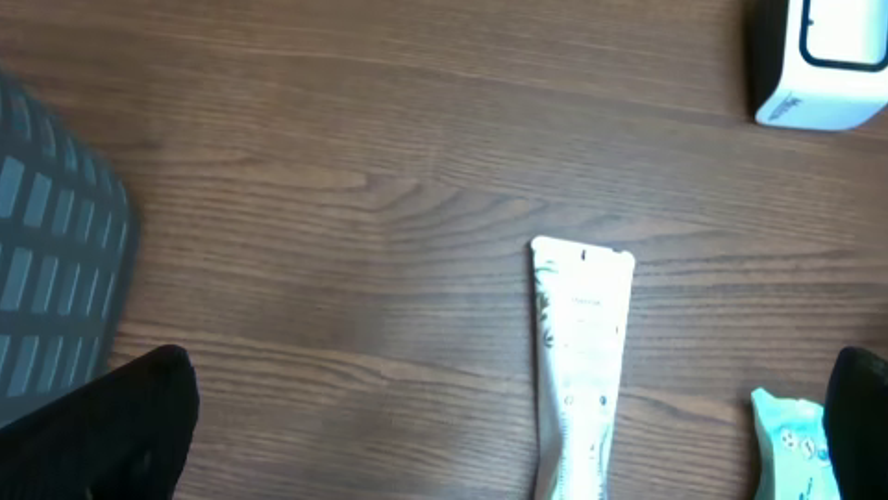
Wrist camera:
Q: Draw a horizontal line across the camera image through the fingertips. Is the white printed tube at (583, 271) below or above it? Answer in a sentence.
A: The white printed tube at (583, 271) appears above the fingertips in the camera image.
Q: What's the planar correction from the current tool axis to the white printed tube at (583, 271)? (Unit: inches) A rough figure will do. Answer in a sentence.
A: To line the gripper up with the white printed tube at (583, 271) in its own frame, it should move 2 inches right and 7 inches down.
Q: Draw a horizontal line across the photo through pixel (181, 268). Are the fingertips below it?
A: Yes.
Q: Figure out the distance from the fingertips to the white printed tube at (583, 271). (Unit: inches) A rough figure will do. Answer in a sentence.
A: The white printed tube at (583, 271) is located 13 inches from the end effector's fingertips.
